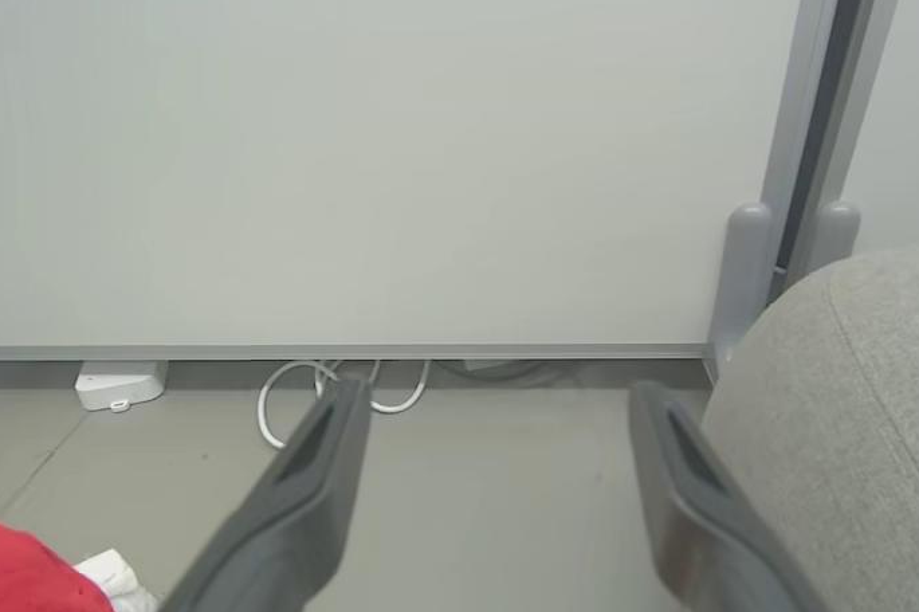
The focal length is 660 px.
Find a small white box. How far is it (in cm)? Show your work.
Position in the image: (117, 384)
Edges: (75, 386), (164, 386)
Size in pixels = 164 - 75 = 89 px
Real size ≈ 10.1 cm
Depth = focal length · real size / size in pixels = 660 · 10.1 / 89 = 74.9 cm
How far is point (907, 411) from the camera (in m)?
0.242
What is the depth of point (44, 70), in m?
0.565
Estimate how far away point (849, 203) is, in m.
0.604
